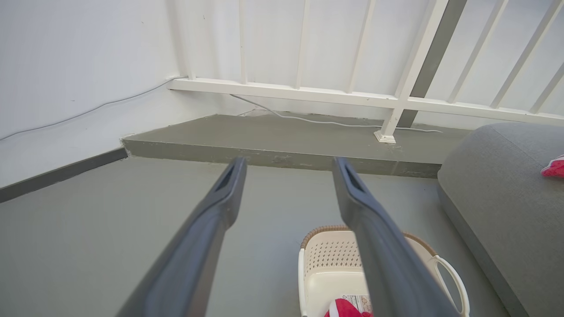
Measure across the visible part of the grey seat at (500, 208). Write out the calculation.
Actual size ≈ 41.7 cm
Edge pixels: (500, 123), (500, 298)
Size in the image = 298 − 123 = 175 px
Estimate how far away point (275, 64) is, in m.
0.96
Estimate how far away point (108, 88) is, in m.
0.65
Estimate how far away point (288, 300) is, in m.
0.46
